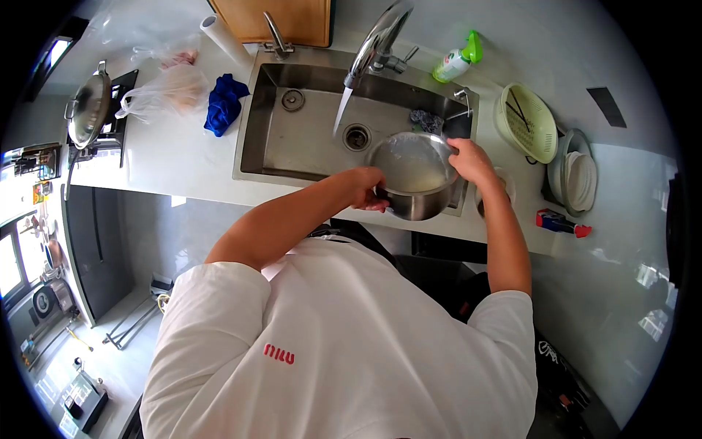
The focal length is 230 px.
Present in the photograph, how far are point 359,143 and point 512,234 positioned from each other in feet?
2.263

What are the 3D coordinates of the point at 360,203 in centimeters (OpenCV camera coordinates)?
(3.8, -5.4, 45.4)

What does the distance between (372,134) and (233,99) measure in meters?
0.522

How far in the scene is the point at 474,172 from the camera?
1.217 ft

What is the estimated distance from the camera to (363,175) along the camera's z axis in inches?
16.50

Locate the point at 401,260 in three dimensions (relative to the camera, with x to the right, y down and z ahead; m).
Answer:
(0.413, 0.210, 1.516)

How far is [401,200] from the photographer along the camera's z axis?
51.9 cm

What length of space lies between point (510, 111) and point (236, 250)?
933 millimetres

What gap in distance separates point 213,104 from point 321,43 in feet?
1.205

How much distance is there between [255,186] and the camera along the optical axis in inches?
25.69

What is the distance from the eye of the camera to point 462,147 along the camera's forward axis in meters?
0.402

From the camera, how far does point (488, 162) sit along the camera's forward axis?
1.181 feet

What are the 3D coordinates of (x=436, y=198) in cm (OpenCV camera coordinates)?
(22.3, -7.4, 49.5)

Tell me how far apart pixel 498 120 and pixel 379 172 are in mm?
519

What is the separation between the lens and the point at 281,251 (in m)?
0.366

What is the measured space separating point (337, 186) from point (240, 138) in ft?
1.307

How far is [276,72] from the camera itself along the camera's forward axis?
2.138ft

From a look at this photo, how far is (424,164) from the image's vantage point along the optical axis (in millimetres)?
555
